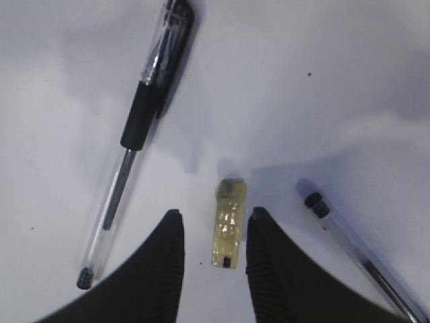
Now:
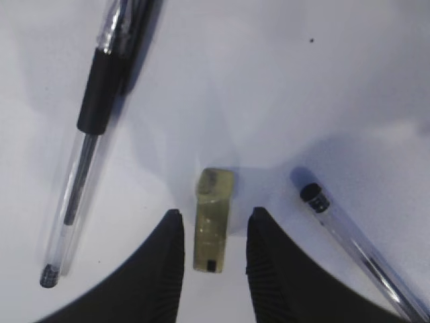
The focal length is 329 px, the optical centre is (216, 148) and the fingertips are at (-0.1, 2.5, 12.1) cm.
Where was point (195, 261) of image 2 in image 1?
[213, 257]
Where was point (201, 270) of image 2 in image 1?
[218, 266]
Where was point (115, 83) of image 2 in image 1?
[153, 108]
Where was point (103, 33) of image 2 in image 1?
[146, 69]
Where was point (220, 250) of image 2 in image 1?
[234, 248]
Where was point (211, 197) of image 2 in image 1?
[229, 200]
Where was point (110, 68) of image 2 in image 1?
[150, 97]
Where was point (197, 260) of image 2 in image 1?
[215, 256]
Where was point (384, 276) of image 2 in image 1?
[382, 277]
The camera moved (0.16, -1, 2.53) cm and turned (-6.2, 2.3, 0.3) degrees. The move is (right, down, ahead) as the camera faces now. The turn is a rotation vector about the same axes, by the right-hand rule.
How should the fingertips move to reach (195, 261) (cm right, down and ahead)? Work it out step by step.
In image 1: (213, 257)
Lens distortion: small
With the camera's turn undone = (213, 257) rotated by (6.2, -2.3, -0.3) degrees = (201, 219)
Disparity in y = 219 − 261 = -42 px
Pixels from centre = 219 − 148 = 71 px
Depth = (focal length × move down − pixels from centre × move ahead) ÷ disparity = (329 × (-1) − 71 × 2.53) ÷ (-42) = (-329 − 179.63) ÷ (-42) = -508.63 ÷ (-42) = 12.1 cm
Right of the camera = (x − centre x) × depth ÷ focal length = (195 − 216) × 12.1 ÷ 329 = -0.8 cm
Down from the camera = (y − centre y) × depth ÷ focal length = (261 − 148) × 12.1 ÷ 329 = 4.2 cm
Offset = (right, down, depth) − fingertips = (-0.8, 4.2, 12.1) − (-0.1, 2.5, 12.1) = (-0.7, 1.7, 0.0) cm
Would the fingertips close on that exact spot? maybe
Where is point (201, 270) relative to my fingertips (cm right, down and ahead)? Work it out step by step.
In image 1: (218, 266)
Lens distortion: small
With the camera's turn undone = (218, 266) rotated by (6.2, -2.3, -0.3) degrees = (205, 227)
Disparity in y = 227 − 270 = -43 px
Pixels from centre = 227 − 148 = 79 px
Depth = (focal length × move down − pixels from centre × move ahead) ÷ disparity = (329 × (-1) − 79 × 2.53) ÷ (-43) = (-329 − 199.87) ÷ (-43) = -528.87 ÷ (-43) = 12.3 cm
Right of the camera = (x − centre x) × depth ÷ focal length = (201 − 216) × 12.3 ÷ 329 = -0.6 cm
Down from the camera = (y − centre y) × depth ÷ focal length = (270 − 148) × 12.3 ÷ 329 = 4.6 cm
Offset = (right, down, depth) − fingertips = (-0.6, 4.6, 12.3) − (-0.1, 2.5, 12.1) = (-0.5, 2.1, 0.2) cm
Would the fingertips close on that exact spot? no
